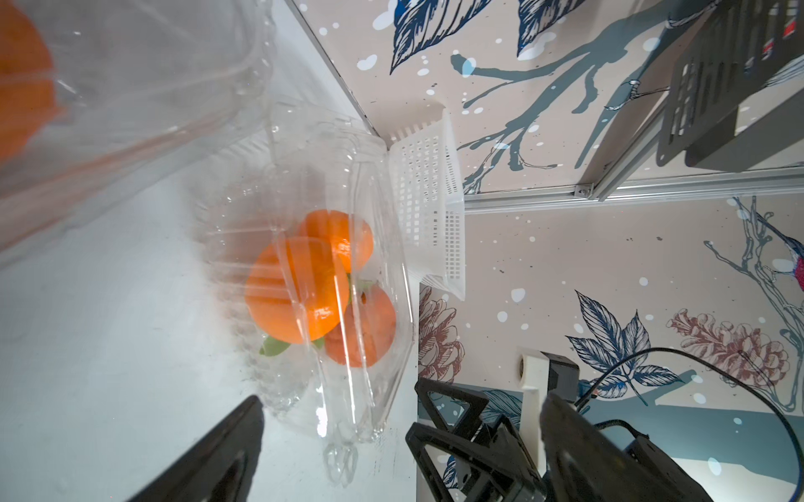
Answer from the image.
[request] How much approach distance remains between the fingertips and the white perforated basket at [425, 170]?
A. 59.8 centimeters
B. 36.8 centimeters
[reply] B
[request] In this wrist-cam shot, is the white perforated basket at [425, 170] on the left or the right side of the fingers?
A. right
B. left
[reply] A
